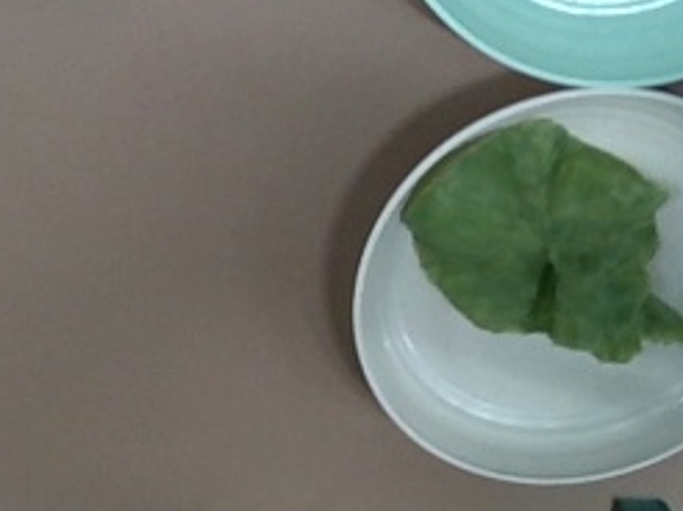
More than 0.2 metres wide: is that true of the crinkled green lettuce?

no

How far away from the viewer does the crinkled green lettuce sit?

The crinkled green lettuce sits about 0.444 metres away.

